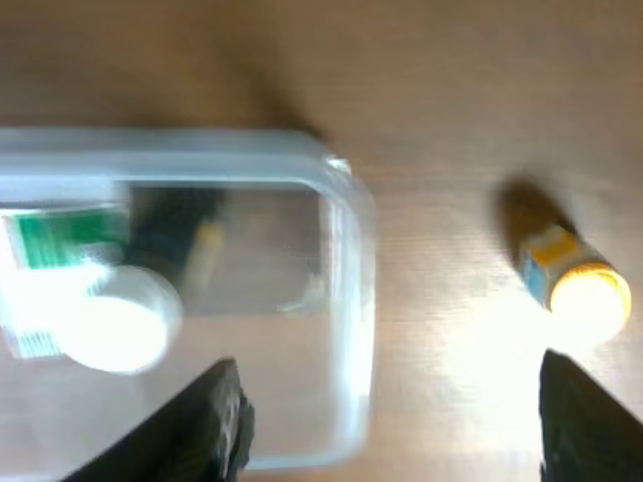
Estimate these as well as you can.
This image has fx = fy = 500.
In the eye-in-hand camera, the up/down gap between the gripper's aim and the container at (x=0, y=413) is 173 mm down.
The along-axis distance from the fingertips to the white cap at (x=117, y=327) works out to 59 mm.
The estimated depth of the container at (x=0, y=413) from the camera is 304 mm.
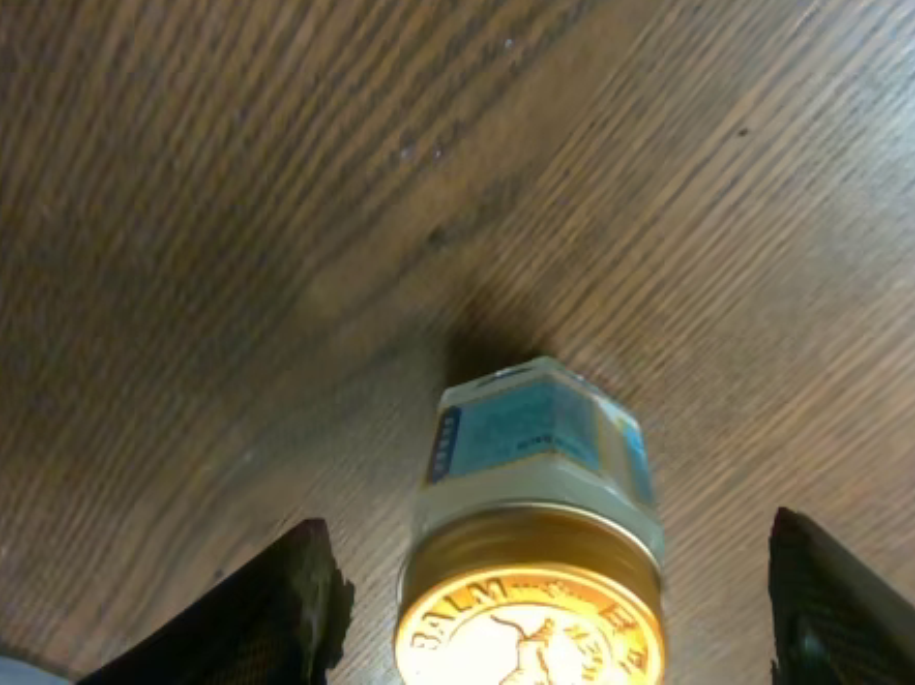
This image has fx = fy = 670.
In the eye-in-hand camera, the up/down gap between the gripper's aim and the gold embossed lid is 3 mm down.
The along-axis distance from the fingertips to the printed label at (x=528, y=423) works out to 22 mm.
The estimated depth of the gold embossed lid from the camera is 89 mm.
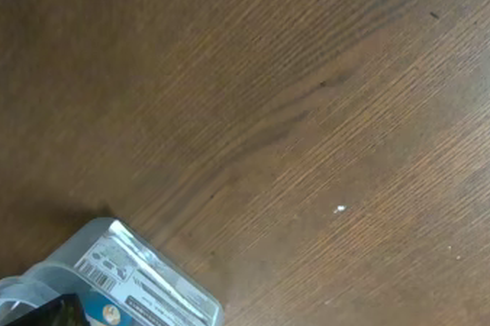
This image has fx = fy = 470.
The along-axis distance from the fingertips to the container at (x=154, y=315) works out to 133 mm.
